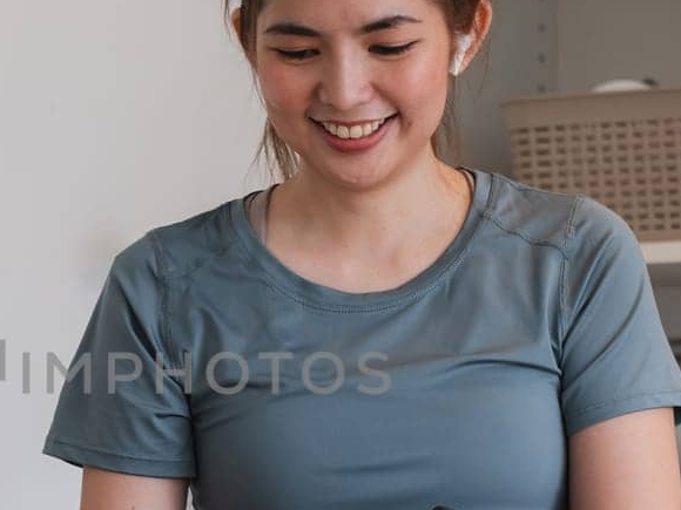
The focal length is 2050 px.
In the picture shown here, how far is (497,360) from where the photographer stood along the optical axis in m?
1.70

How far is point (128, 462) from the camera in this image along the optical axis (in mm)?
1739

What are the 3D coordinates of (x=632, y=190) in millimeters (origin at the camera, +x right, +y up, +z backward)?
(389, 85, -2820)

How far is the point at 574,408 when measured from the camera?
172 cm

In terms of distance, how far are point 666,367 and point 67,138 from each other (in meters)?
1.22

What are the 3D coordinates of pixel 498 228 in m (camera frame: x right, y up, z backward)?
(0.13, 0.02, -1.77)

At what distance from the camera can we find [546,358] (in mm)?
1717

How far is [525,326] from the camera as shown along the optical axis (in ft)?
5.64

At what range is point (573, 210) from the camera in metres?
1.77

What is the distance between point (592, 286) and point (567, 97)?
1.14 metres

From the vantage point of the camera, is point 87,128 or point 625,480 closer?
point 625,480

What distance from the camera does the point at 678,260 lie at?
282 cm

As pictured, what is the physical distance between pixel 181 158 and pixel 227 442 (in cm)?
112

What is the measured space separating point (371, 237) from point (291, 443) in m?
0.20

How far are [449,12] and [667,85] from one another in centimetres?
141

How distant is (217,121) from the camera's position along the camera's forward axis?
2835mm

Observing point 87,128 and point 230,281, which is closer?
point 230,281

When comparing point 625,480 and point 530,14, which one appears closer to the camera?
point 625,480

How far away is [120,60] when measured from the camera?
278 cm

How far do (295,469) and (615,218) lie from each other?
35 centimetres

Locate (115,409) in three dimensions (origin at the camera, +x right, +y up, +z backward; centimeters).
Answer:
(-19, -13, -173)
